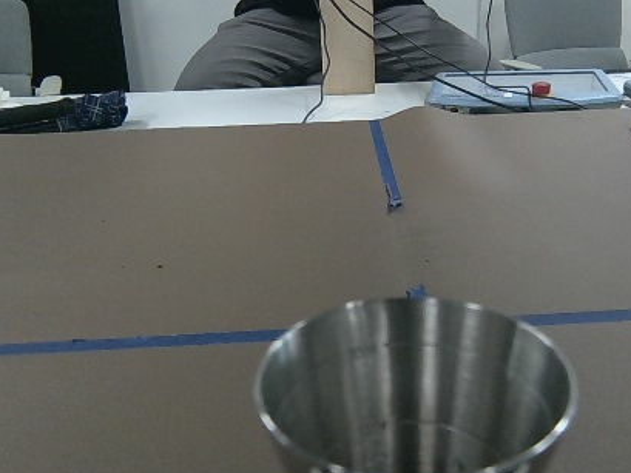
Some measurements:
Input: Could you estimate how far point x=516, y=393 is from the camera? Give it in centimetres.
Output: 12.4
Input: how far point x=8, y=291 from point x=516, y=393
Give it in centimetres.
Output: 35.2
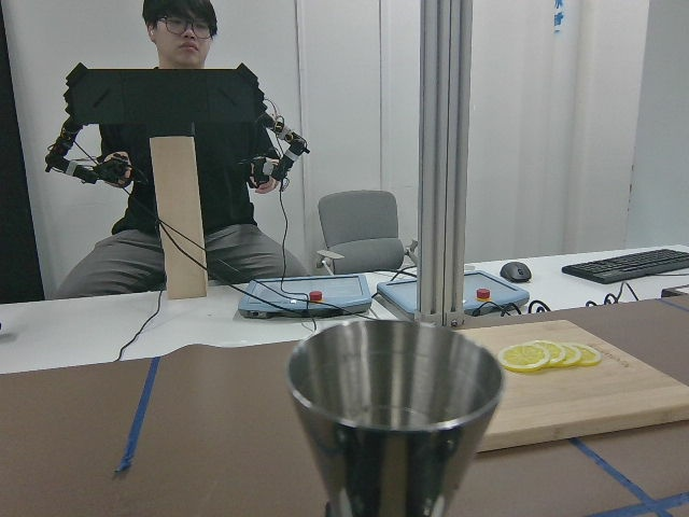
Input: Could you estimate how far point x=22, y=327 is from the camera? Give it in centimetres.
Output: 107.7
Input: how far point x=655, y=252 from point x=22, y=327
Give it in centimetres.
Output: 170.8
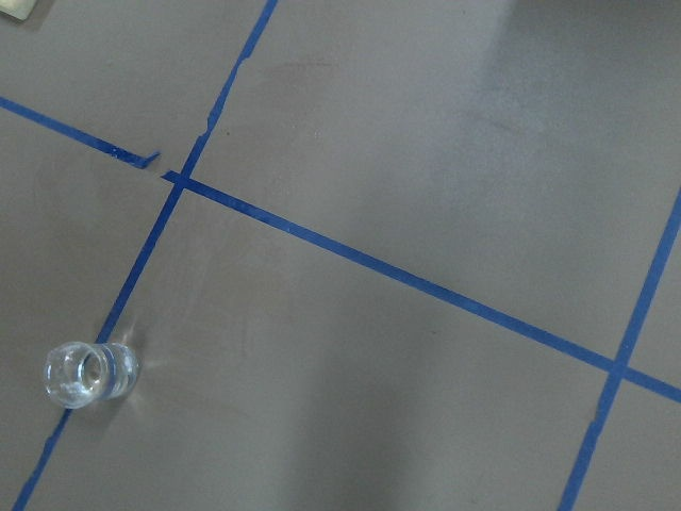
Input: Could you estimate how far point x=352, y=363 is from the camera? Give it in centimetres.
Output: 41.2
Input: how far point x=29, y=118 from point x=67, y=276
Give it in centimetres.
Output: 16.8
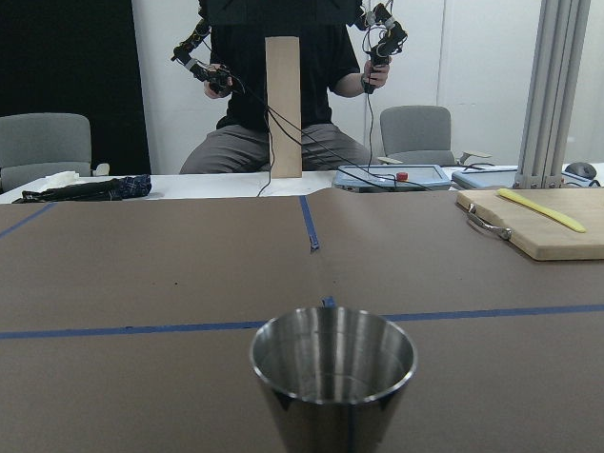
Input: Could you estimate how far point x=462, y=52 is from the camera? Give it in centimetres.
Output: 251.6
Input: how far point x=93, y=375 from point x=268, y=230
Give it in centimetres.
Output: 31.0
